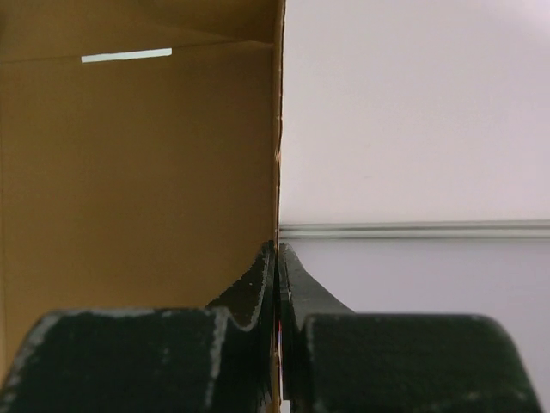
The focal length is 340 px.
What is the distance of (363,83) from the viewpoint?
49.6cm

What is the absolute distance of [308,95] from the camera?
534 mm

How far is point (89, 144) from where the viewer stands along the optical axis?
184 millimetres

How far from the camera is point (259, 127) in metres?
0.183

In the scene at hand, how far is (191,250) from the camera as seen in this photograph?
0.189 meters

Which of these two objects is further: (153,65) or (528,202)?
(528,202)

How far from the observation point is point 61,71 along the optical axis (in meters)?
0.181

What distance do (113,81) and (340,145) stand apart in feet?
1.527

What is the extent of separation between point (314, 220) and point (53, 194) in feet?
2.109

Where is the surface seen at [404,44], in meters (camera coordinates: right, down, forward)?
(0.165, -0.216, 0.438)

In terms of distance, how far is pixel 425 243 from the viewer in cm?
69.0

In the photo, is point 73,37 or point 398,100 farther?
point 398,100

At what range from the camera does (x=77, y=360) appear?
31 mm

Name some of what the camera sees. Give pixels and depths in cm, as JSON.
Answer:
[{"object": "narrow slit", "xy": [125, 56], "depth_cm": 18.0}, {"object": "raised panel", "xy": [138, 172], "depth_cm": 18.5}]

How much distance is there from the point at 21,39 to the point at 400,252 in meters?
0.672

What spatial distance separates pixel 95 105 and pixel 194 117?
55 mm

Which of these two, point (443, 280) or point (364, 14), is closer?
point (364, 14)

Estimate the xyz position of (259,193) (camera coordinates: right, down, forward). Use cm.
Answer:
(-1.1, -0.9, 18.6)
